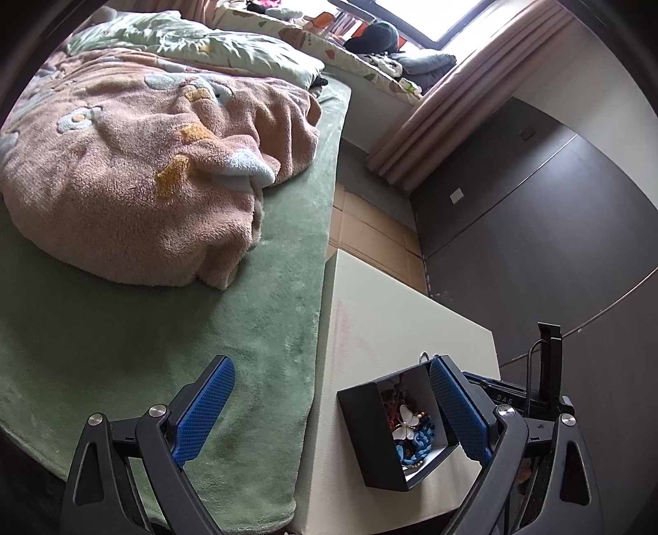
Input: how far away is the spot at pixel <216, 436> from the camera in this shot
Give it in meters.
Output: 0.163 m
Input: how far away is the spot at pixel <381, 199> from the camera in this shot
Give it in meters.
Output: 1.525 m
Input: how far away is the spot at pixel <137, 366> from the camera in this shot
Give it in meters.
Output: 0.155 m
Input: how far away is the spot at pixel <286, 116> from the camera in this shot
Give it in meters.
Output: 0.339 m
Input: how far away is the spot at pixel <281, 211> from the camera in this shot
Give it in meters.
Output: 0.330 m
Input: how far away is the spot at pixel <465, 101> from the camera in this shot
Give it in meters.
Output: 1.044 m
